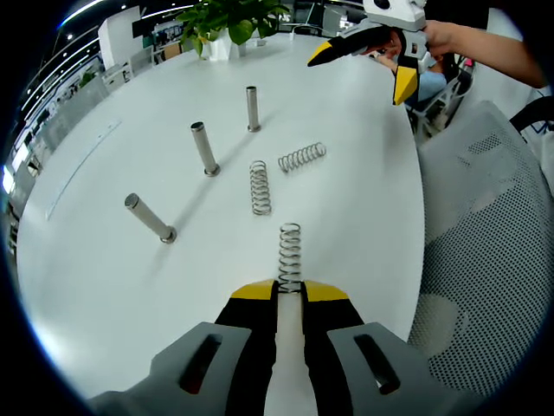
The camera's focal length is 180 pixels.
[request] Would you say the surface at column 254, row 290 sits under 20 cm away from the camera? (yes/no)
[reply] yes
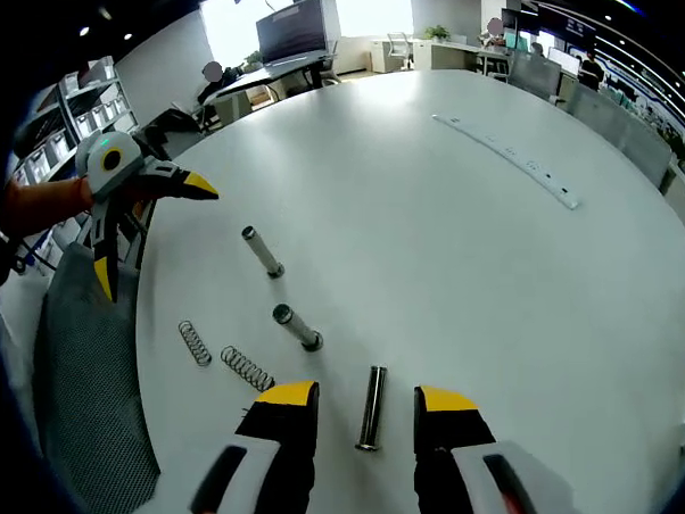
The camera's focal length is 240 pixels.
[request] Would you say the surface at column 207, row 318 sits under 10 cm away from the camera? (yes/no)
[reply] no
